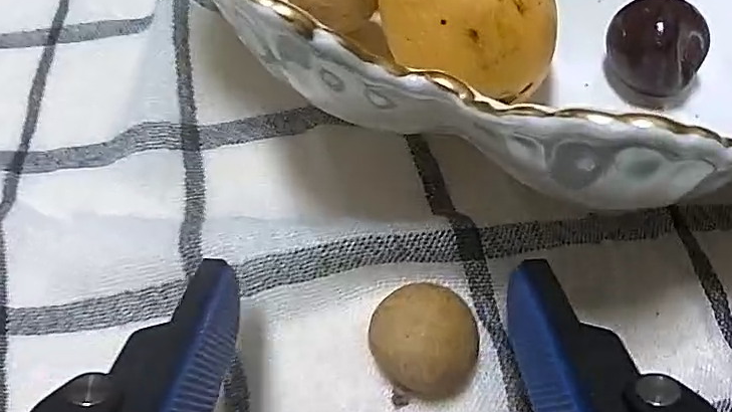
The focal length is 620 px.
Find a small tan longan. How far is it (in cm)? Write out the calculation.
Location: (423, 342)
Edge pixels: (372, 360), (477, 325)
Apparent size = sqrt((477 - 372)^2 + (360 - 325)^2) = 111 px
Actual size: about 2.2 cm
Depth = focal length * actual size / apparent size = 620 * 2.2 / 111 = 12.3 cm
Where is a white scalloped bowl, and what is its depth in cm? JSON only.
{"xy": [640, 156], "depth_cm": 8.1}
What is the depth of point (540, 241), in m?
0.14
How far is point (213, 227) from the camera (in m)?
0.15
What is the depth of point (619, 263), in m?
0.14
